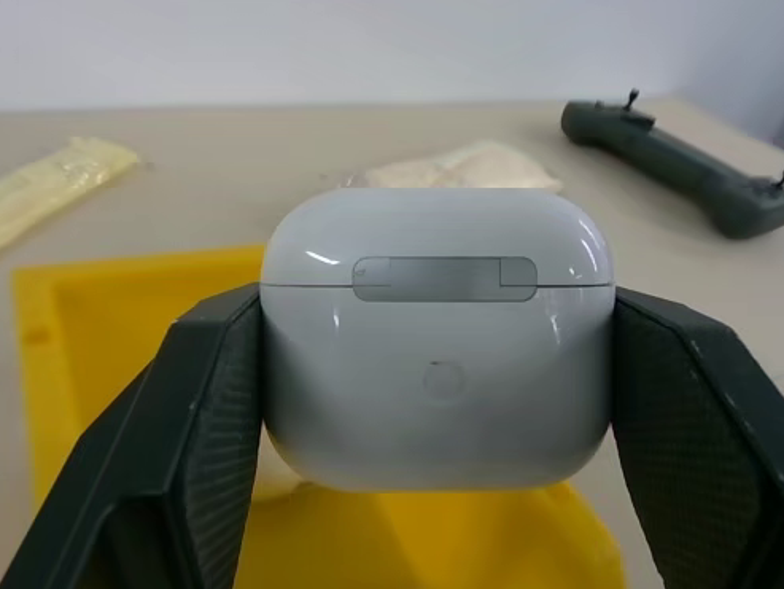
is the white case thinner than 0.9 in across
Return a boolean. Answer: false
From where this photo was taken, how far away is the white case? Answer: about 3.4 in
